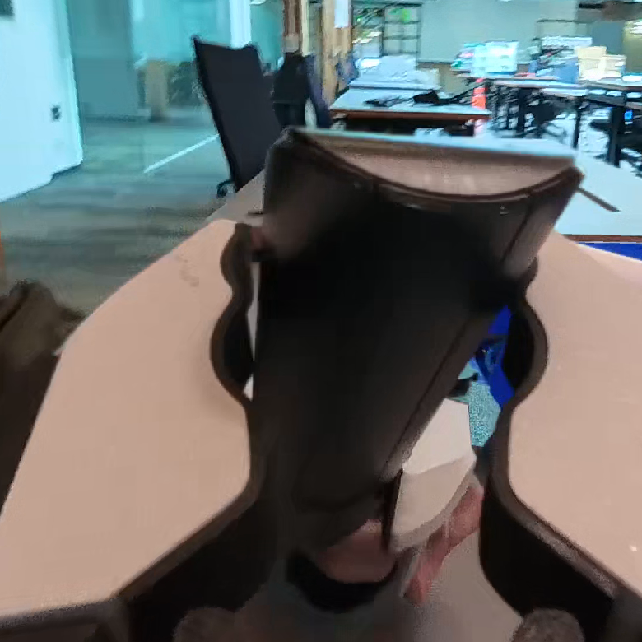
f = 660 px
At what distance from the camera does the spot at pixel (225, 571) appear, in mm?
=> approximately 75 millimetres
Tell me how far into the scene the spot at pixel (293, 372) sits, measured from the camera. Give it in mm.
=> approximately 132 millimetres
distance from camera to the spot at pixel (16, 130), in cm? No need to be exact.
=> approximately 474 centimetres
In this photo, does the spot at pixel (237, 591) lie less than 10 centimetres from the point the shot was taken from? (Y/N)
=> Y
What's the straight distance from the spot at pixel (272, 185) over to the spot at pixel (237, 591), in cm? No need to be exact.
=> approximately 6 centimetres
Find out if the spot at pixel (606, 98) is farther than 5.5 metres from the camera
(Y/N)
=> N
